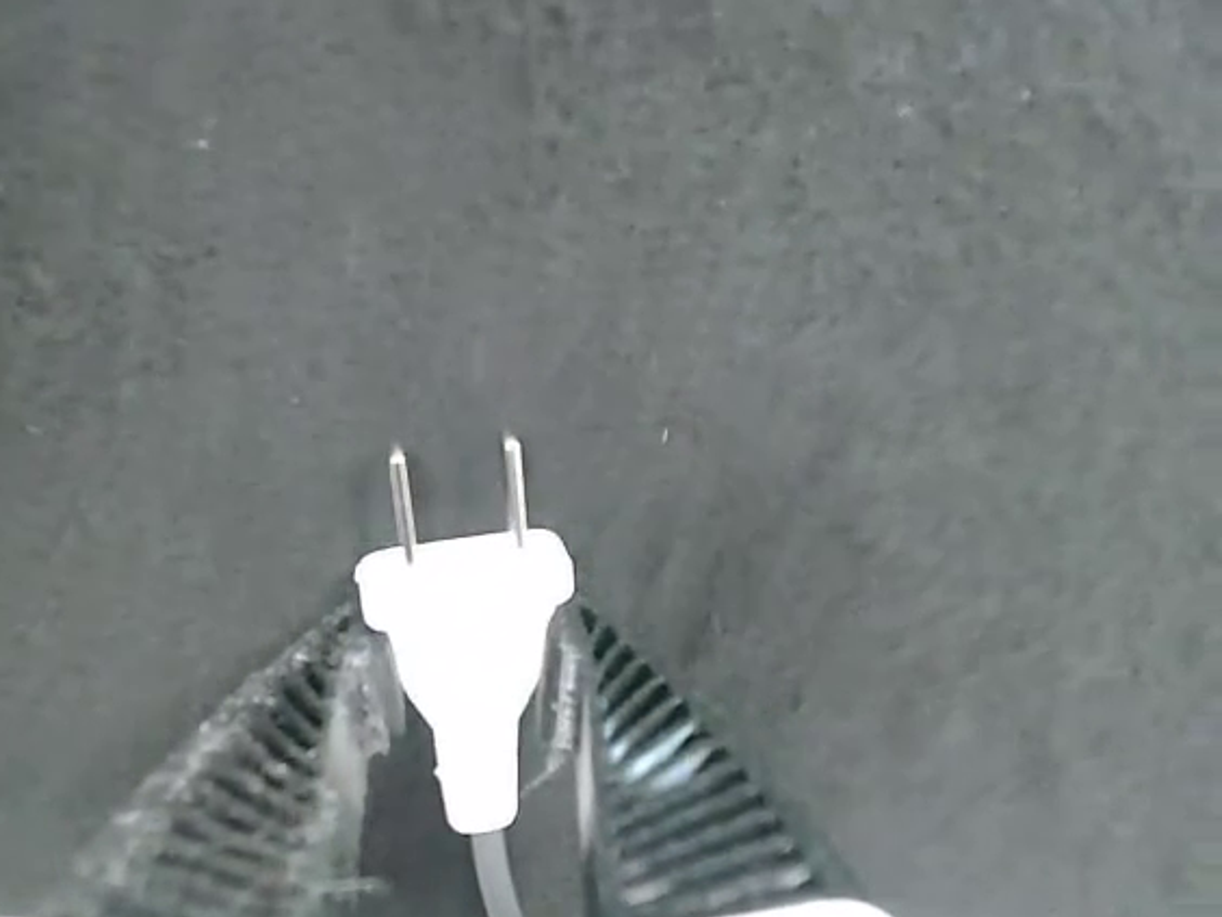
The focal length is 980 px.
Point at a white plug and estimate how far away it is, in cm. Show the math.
Location: (464, 608)
Endpoints: (396, 660), (572, 587)
Apparent span = √((572 − 396)² + (660 − 587)²) = 191 px
Physical span ≈ 2.3 cm
Distance = focal length × physical span / apparent span = 980 × 2.3 / 191 = 11.8 cm
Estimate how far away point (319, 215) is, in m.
0.106
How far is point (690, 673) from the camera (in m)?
0.132
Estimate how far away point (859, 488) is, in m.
0.130
